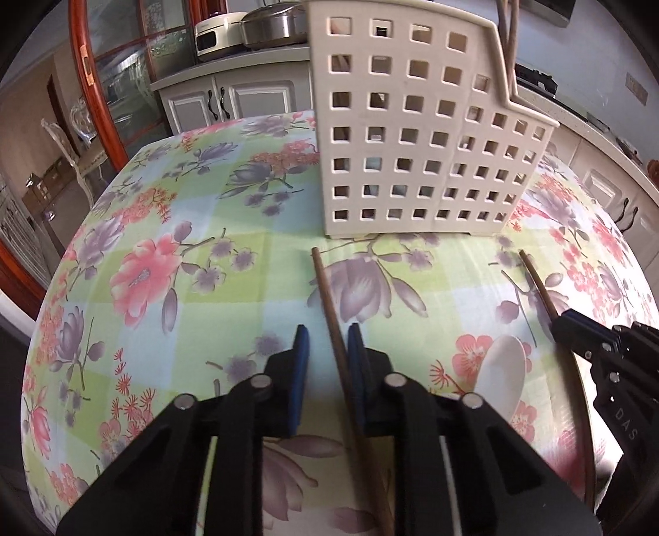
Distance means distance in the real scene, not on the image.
Operator: Pixel (170, 384) and pixel (126, 392): distance? Tell me briefly.
Robot: Just about 0.04 m.
Operator: Locate the tablecloth and estimate the distance from the camera (metres). (Use 'N/A' if it's out of view.)
Robot: (206, 289), 0.15 m
